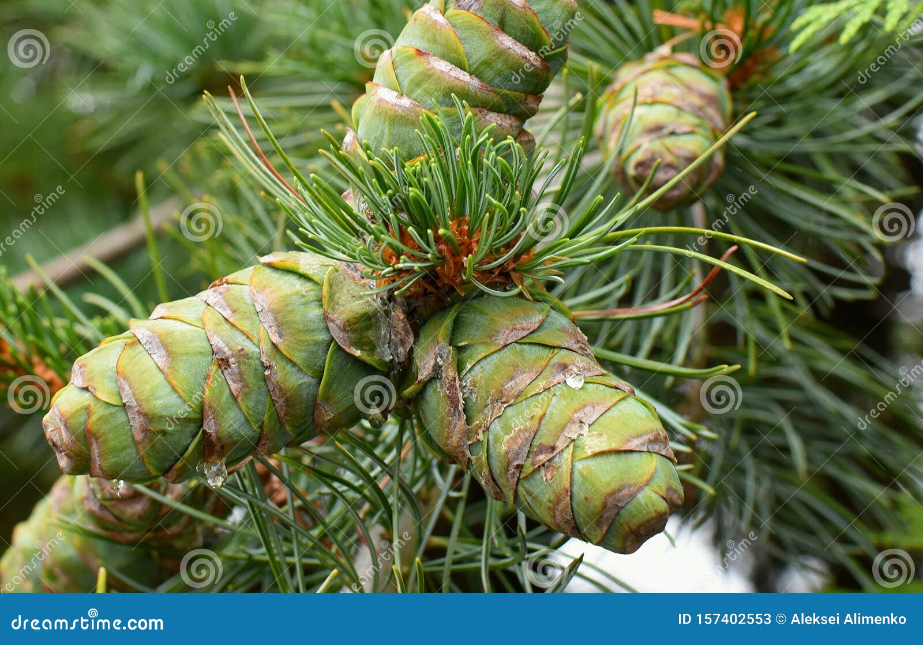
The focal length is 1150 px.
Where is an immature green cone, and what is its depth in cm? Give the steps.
Pixel: (227, 375)
Opposite edges: (50, 441), (387, 314)
Apparent span = √((387 - 50)² + (441 - 314)²) = 360 px
True span ≈ 6.3 cm
Depth = focal length · true span / apparent span = 1150 · 6.3 / 360 = 20.1 cm
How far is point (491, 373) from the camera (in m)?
0.200
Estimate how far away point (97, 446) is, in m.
0.195
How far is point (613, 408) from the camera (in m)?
0.194
